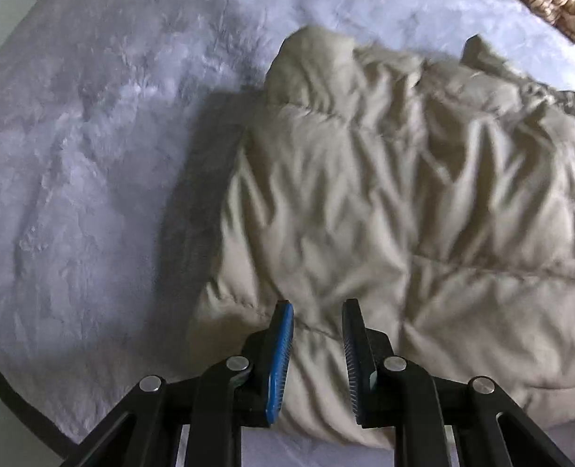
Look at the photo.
camera to the lavender blanket at (81, 158) distance pls
Measure in centimetres.
Answer:
22.8
camera to pixel (167, 277) distance pls
Measure in centimetres.
Answer:
19.8
How far away does pixel (143, 331) sit from the point where this was shot, in centimetres?
Answer:
18.6
how much further is pixel (104, 322) than pixel (419, 353) from the cam
Measure in centimetres.
Answer:
3.3
Pick the farther one: pixel (450, 219) or pixel (219, 177).
Answer:
pixel (219, 177)
Estimate how far from the lens pixel (140, 185) is. Measure in centimetres.
Answer:
21.8
